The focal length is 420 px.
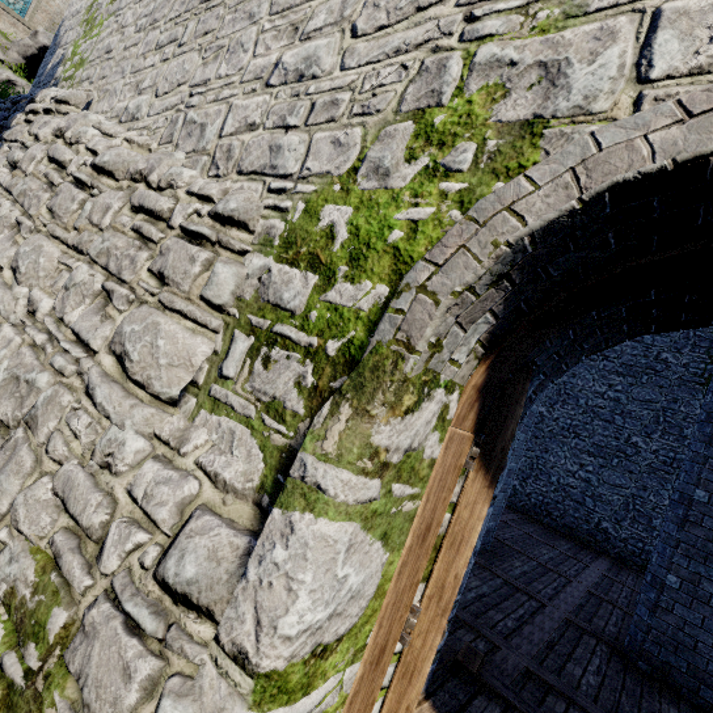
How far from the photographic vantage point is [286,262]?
2937mm

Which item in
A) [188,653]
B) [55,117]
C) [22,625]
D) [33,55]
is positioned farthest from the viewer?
[33,55]

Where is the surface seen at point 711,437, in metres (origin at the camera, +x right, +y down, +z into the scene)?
(6.12, 1.38, 7.44)

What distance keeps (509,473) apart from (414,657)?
817 cm

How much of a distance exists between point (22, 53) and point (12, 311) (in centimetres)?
2150

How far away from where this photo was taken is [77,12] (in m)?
10.1

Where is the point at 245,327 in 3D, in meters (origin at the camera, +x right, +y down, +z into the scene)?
(-0.80, -0.22, 3.01)

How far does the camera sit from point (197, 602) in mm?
2160

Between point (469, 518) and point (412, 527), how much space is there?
56cm

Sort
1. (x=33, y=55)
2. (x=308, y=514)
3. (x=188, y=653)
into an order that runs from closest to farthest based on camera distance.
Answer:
(x=308, y=514)
(x=188, y=653)
(x=33, y=55)

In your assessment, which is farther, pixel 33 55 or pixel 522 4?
pixel 33 55

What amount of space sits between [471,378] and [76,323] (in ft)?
11.2

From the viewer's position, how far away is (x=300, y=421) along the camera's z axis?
2.48 m

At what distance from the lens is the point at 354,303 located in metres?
2.48

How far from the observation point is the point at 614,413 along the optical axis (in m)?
17.1

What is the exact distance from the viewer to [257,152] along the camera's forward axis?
139 inches

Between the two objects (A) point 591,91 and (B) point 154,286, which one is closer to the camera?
(A) point 591,91

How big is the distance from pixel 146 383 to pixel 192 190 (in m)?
1.84

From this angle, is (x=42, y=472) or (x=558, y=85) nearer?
(x=558, y=85)

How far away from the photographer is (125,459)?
286cm

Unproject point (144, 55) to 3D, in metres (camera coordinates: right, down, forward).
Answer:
(-3.16, -4.50, 6.07)

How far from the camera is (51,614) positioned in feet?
8.41

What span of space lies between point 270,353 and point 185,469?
0.94m
